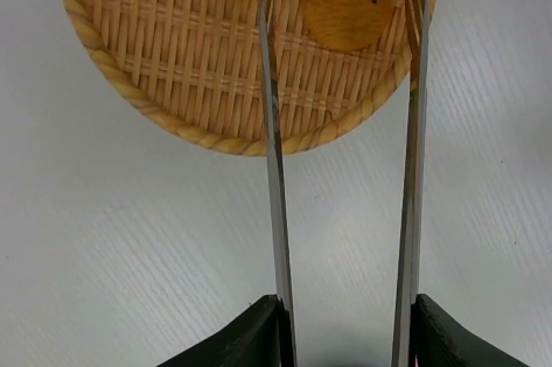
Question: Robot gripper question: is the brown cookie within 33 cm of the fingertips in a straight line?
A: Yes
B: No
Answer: A

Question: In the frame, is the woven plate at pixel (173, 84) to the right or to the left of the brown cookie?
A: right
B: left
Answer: B

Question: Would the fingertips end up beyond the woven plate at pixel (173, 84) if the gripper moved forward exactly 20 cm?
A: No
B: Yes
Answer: B

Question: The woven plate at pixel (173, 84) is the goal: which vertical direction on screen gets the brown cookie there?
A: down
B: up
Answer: A

